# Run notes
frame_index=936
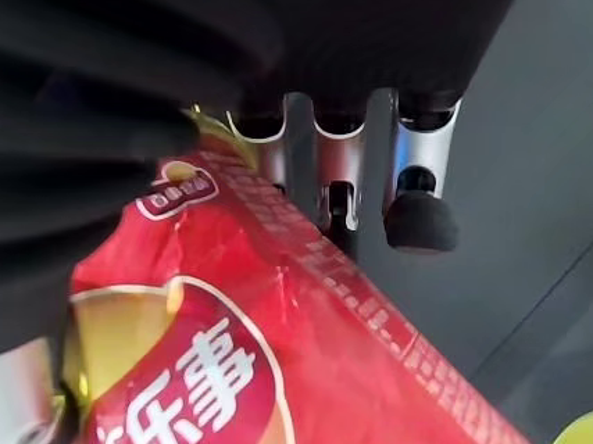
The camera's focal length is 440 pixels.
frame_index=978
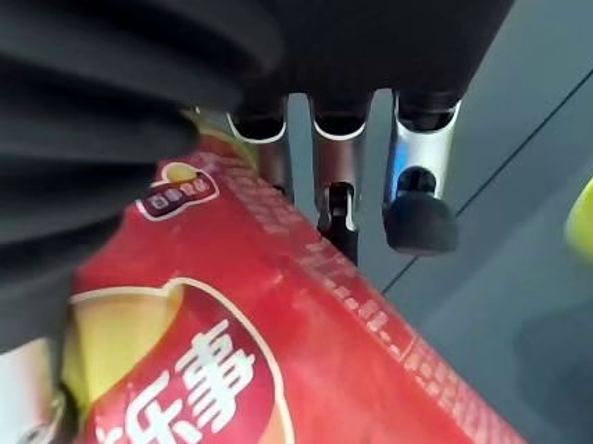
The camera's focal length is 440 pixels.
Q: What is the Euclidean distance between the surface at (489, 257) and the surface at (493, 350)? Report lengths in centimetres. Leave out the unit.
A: 8.4
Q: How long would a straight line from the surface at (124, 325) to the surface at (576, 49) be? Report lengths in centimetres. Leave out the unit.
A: 31.4
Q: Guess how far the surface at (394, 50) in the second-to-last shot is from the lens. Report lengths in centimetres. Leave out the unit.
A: 8.0
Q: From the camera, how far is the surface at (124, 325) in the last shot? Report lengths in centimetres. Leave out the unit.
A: 8.8
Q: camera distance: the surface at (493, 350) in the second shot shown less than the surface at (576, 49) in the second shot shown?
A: no
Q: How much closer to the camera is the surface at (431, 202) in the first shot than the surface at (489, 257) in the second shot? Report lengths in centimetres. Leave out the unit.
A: 20.5
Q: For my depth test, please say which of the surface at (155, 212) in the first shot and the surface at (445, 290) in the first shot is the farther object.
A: surface at (445, 290) in the first shot
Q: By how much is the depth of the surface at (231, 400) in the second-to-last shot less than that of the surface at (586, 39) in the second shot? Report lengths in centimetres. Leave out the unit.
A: 19.9
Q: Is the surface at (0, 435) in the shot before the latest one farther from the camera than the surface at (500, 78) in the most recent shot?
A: no
